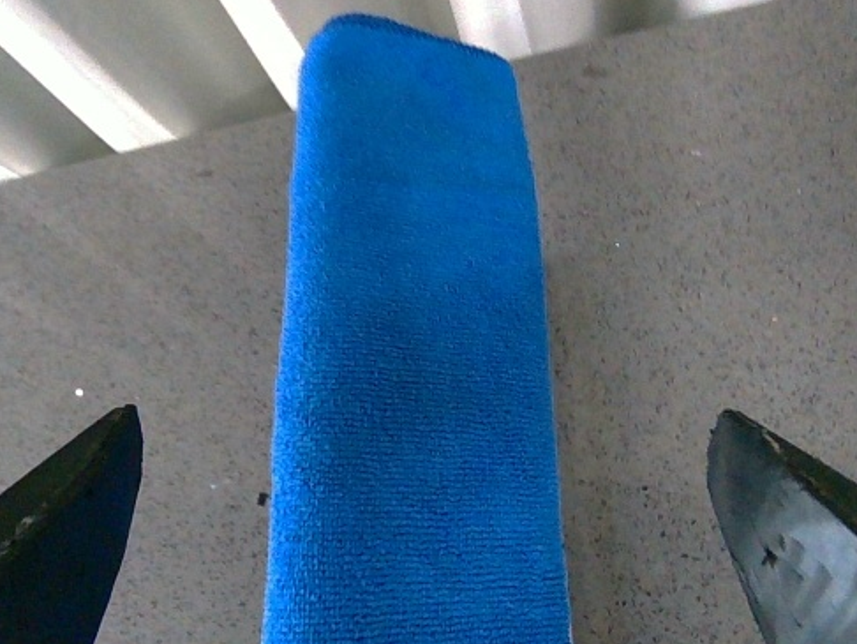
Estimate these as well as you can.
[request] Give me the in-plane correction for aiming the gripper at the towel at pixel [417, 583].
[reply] 11mm to the right and 118mm down, then it's aligned.
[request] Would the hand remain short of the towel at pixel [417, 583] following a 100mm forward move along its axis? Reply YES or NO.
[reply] NO.
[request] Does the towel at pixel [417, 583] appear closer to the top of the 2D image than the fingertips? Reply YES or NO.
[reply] NO.
